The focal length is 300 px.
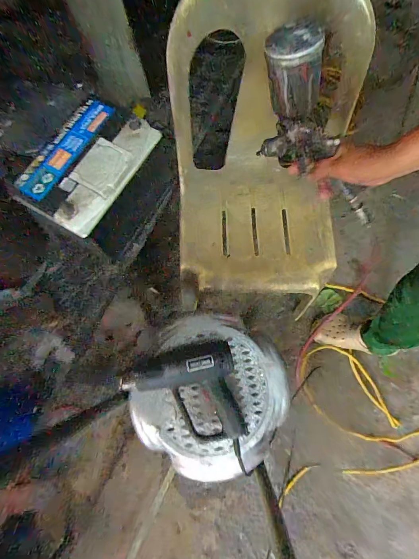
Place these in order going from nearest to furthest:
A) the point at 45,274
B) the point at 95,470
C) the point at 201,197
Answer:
the point at 45,274 < the point at 201,197 < the point at 95,470

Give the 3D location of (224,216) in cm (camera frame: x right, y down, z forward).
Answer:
(3.9, -16.6, 79.4)

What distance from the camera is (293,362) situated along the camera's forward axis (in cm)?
104.9

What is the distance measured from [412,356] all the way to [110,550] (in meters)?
1.141

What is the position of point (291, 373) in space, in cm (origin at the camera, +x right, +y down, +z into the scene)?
(28.1, 32.0, 104.0)

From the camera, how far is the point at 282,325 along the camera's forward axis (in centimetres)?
108.1

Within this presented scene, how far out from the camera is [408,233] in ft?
3.772

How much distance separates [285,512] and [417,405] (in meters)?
0.553

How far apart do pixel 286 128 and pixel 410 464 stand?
43.46 inches

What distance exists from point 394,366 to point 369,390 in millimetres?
141

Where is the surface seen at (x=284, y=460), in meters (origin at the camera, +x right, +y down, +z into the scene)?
(0.244, 0.594, 0.995)

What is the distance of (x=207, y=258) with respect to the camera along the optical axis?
2.500ft

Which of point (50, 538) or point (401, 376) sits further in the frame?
point (401, 376)

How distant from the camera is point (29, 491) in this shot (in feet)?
2.927

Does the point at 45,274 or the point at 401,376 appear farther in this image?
the point at 401,376

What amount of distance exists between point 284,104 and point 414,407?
41.22 inches

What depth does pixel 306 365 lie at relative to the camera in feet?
3.430

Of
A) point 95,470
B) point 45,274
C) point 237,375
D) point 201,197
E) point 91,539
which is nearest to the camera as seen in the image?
point 237,375

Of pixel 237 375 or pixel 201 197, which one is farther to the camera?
pixel 201 197

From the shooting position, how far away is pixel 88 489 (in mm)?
947

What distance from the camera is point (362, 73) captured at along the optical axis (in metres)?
0.644

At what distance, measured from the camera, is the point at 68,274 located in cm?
72.6

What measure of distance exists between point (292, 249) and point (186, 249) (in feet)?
0.866
